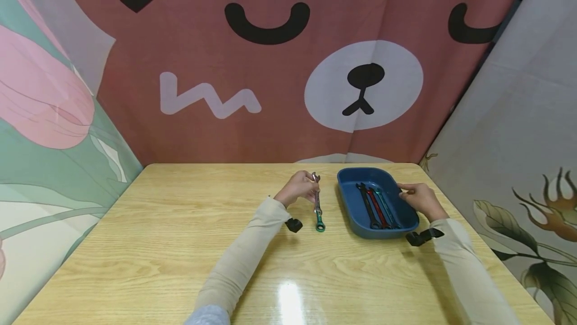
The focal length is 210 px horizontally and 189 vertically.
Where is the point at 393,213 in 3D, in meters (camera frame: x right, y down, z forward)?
(0.296, 0.156, 0.592)

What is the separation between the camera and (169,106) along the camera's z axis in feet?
2.054

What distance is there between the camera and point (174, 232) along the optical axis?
548 millimetres

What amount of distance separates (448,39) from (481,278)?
22.41 inches

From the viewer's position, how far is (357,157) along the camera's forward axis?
803mm

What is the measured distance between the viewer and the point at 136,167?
0.745m

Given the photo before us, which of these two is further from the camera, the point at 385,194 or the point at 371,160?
the point at 371,160

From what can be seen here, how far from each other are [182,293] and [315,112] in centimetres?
58.9

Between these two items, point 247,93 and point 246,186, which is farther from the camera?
point 246,186

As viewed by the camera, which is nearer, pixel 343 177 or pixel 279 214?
pixel 279 214

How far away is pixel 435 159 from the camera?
70.8 centimetres

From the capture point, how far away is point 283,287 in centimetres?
43.6

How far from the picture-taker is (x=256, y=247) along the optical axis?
1.377 ft

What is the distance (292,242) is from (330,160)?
37.4 centimetres

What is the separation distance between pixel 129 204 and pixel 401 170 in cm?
88.9

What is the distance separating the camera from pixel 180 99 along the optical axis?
611 millimetres

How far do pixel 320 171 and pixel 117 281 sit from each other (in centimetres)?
61.1

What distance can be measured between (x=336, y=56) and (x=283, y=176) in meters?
0.417

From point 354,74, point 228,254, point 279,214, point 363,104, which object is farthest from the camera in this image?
point 363,104

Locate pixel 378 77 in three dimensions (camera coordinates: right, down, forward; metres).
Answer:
(0.252, -0.260, 0.584)

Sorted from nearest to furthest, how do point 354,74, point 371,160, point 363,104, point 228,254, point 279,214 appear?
point 228,254 < point 279,214 < point 354,74 < point 363,104 < point 371,160

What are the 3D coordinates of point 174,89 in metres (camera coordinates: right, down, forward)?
(-0.313, -0.226, 0.593)

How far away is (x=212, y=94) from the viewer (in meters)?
0.599
